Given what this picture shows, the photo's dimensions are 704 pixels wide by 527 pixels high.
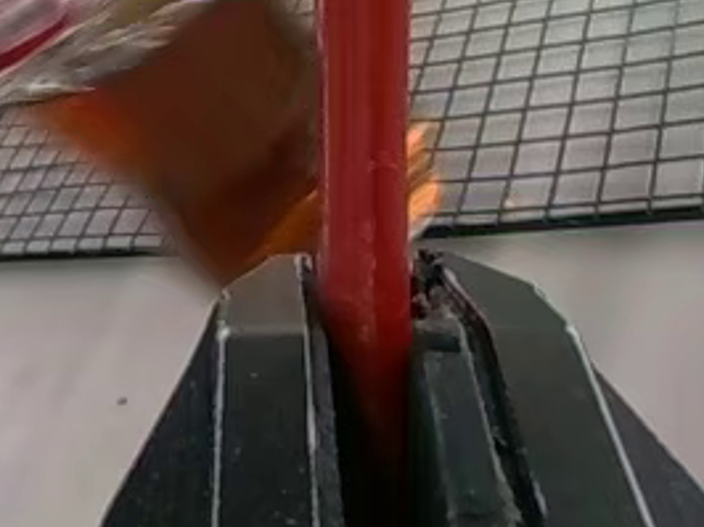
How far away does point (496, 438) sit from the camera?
0.234 feet

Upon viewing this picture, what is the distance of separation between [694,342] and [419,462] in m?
0.175

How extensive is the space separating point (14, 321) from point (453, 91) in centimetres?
16.0

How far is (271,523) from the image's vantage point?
6.3 cm

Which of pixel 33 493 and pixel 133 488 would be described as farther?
pixel 33 493

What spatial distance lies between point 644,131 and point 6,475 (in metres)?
0.200

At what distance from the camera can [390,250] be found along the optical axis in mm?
78

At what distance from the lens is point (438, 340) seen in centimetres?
7.9

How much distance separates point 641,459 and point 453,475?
13 mm

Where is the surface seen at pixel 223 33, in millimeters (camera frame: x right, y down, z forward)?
(-22, -40, 180)

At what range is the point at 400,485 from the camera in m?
0.079

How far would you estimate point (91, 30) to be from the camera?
16.5 centimetres

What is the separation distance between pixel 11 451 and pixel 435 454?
0.260 m

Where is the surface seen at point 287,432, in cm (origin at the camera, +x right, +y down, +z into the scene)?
(-0.4, 1.1, 7.0)

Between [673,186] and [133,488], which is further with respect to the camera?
[673,186]

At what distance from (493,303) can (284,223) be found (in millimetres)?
120

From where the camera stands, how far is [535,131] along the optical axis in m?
0.292

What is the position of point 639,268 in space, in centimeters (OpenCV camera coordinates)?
(6.7, 0.1, 25.2)

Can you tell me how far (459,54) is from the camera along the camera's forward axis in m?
0.325

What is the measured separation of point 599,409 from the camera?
74mm
